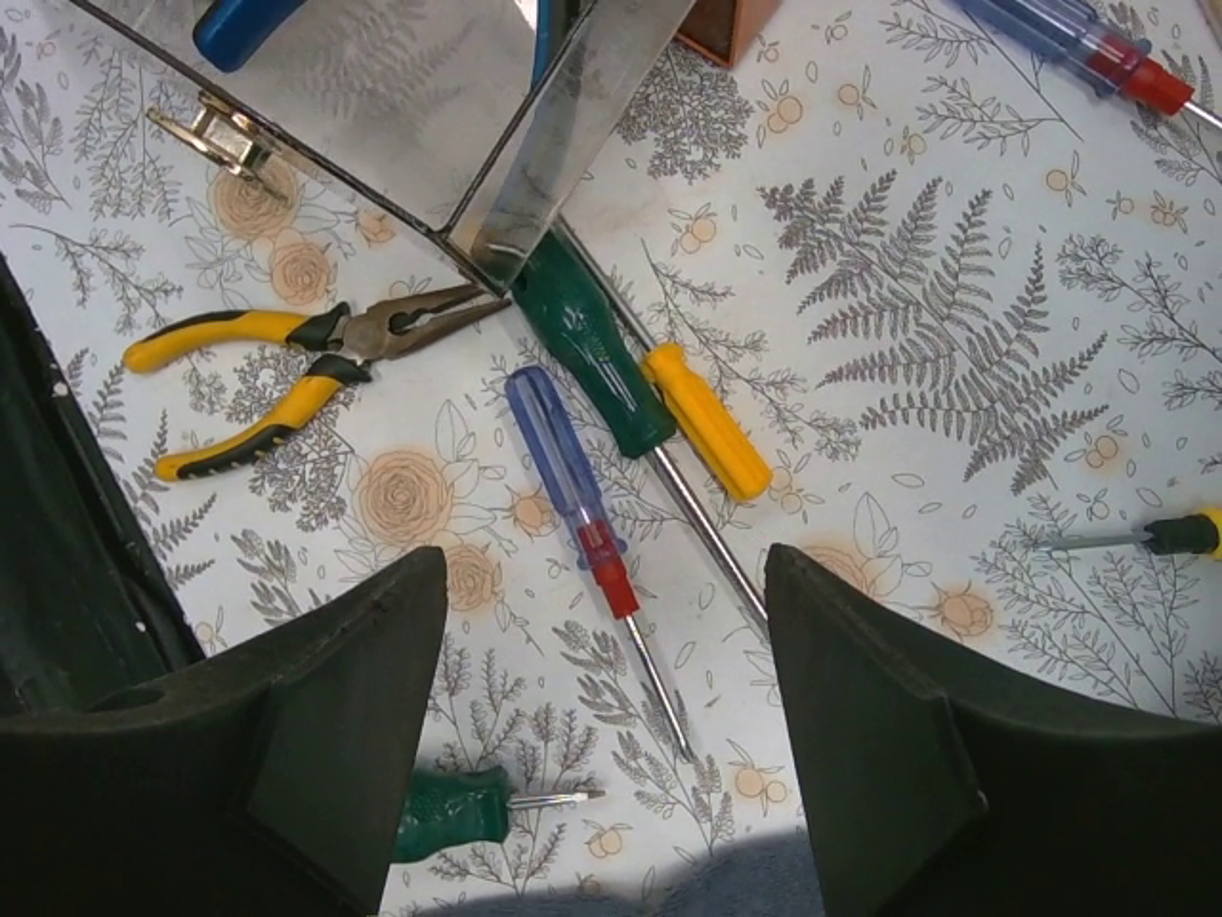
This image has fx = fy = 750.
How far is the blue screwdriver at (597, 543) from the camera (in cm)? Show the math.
Actual size ≈ 16.7 cm
Edge pixels: (521, 369), (692, 759)
Apparent size = √((692 − 521)² + (759 − 369)²) = 426 px
Depth = focal length × actual size ÷ apparent size = 750 × 16.7 ÷ 426 = 29.4 cm
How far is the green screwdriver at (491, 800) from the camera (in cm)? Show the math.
Actual size ≈ 2.6 cm
Edge pixels: (484, 771), (501, 841)
Apparent size = √((501 − 484)² + (841 − 771)²) = 72 px
Depth = focal length × actual size ÷ apparent size = 750 × 2.6 ÷ 72 = 27.1 cm
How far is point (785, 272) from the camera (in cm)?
30.0
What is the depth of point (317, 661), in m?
0.088
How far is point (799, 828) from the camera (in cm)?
29.0
